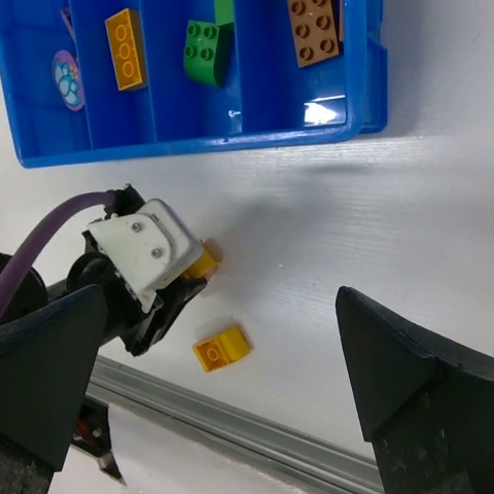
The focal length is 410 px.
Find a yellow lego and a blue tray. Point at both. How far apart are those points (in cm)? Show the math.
Yellow lego: pixel (224, 349), depth ~ 40.0 cm
Blue tray: pixel (273, 103), depth ~ 31.0 cm
Offset across the image ~ 21.6 cm
Depth offset = 40.0 - 31.0 = 9.0 cm
Distance = sqrt(offset across the image**2 + depth offset**2) = sqrt(21.6**2 + 9.0**2) = 23.4 cm
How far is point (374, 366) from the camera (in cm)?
11.0
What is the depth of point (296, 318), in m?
0.368
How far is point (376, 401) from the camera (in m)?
0.108
